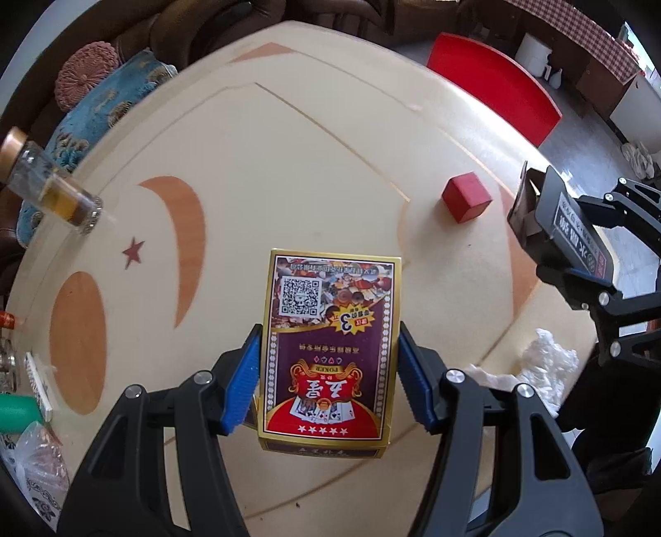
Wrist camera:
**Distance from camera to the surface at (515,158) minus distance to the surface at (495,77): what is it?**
-8.1 centimetres

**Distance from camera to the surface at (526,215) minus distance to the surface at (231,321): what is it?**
-8.2 centimetres

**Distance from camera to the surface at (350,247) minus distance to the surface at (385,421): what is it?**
10.4 centimetres

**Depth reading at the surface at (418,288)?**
18.4 centimetres

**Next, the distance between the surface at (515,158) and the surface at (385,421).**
29.5 centimetres

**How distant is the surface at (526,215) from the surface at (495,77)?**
42.7 centimetres

